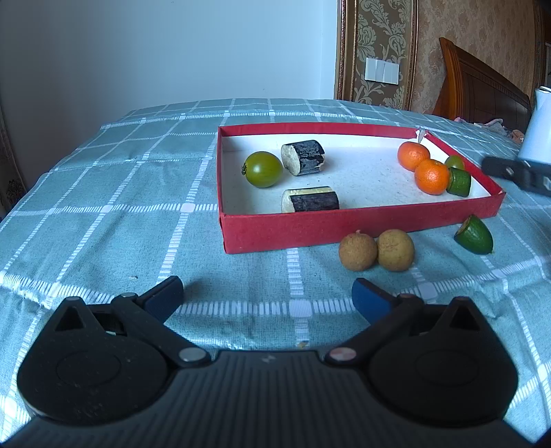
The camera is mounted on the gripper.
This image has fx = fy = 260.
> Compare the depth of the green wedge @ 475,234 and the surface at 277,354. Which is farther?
The green wedge @ 475,234.
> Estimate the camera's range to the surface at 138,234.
~19.0 centimeters.
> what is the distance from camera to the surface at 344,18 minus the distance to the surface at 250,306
~47.5 centimeters.
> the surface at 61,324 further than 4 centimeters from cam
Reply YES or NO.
YES.
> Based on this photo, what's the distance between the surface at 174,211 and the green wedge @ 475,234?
~26.3 centimeters.
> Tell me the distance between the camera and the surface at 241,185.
~24.0 centimeters.
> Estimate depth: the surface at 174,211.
~21.6 centimeters.
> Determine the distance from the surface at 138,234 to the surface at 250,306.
~11.2 centimeters.
